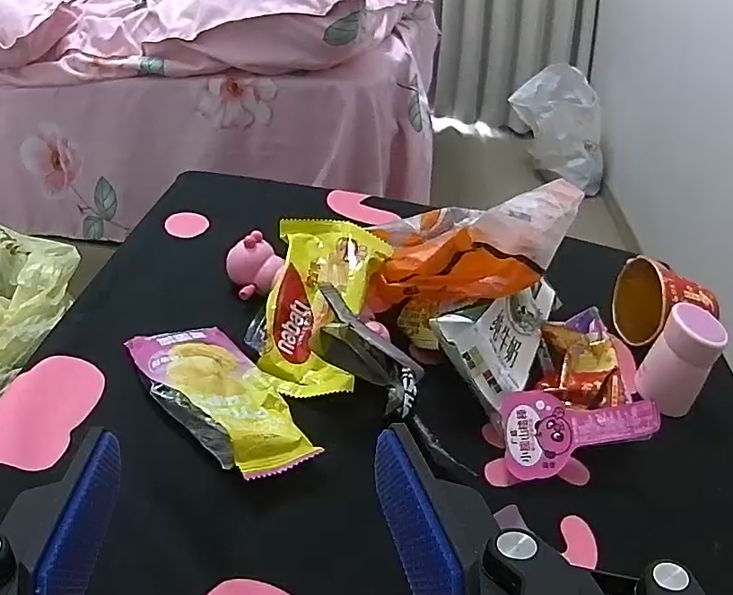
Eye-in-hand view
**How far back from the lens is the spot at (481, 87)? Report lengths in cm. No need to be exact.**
229

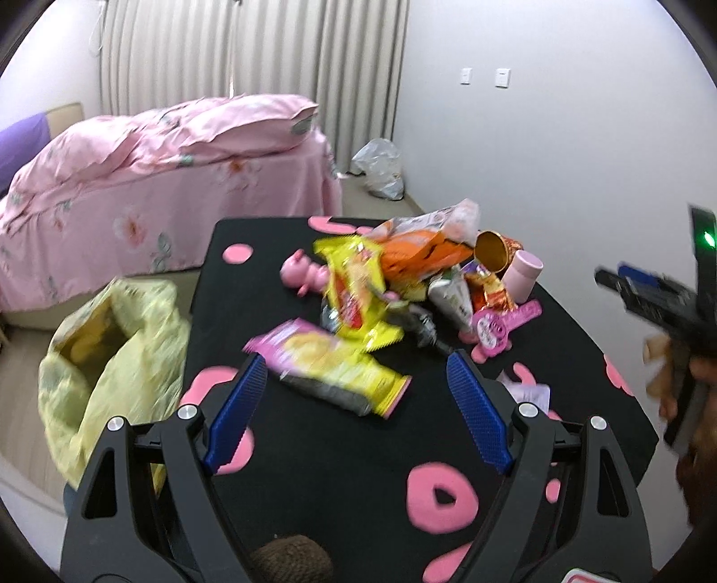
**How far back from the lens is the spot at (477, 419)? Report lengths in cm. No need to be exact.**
8

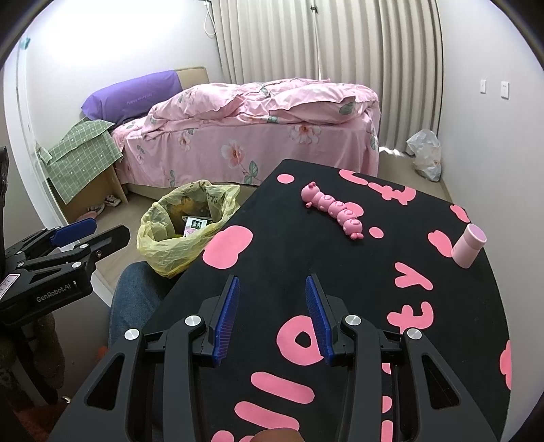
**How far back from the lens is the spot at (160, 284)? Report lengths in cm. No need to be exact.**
34

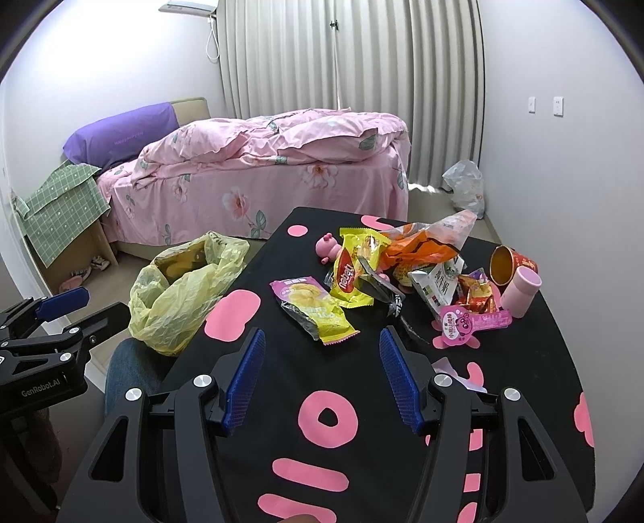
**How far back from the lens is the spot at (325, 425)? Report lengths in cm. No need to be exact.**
19

